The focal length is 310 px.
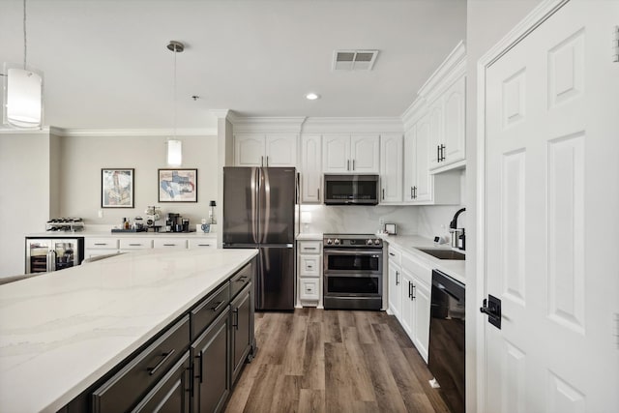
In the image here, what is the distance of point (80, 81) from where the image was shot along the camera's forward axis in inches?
124

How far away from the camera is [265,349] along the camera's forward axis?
2.89 metres

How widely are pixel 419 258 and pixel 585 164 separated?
6.25 feet

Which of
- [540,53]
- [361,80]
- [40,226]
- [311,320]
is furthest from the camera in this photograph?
[40,226]

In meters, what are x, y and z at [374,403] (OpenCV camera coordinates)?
(0.44, 1.34, 2.09)

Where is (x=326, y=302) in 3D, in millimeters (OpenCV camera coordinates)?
(224, 1265, 4051)

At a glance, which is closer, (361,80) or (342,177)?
(361,80)

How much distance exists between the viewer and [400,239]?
3957 millimetres

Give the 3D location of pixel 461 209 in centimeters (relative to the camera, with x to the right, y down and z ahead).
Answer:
(146, 3, 295)

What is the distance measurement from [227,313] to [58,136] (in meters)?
5.19

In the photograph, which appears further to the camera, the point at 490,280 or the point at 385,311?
the point at 385,311

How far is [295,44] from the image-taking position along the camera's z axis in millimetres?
2357

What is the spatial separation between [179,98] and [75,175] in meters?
3.02

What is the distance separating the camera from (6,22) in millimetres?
2096

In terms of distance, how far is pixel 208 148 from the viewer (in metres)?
5.14

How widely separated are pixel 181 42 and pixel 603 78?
2.49 m

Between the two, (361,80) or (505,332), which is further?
(361,80)

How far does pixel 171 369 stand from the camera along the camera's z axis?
1.23m

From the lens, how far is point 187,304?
1.28m

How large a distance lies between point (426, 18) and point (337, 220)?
308 centimetres

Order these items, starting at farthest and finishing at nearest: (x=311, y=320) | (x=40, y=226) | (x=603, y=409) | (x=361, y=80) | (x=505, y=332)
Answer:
(x=40, y=226), (x=311, y=320), (x=361, y=80), (x=505, y=332), (x=603, y=409)

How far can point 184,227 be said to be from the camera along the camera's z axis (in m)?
4.91

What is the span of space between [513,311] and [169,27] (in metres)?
2.63
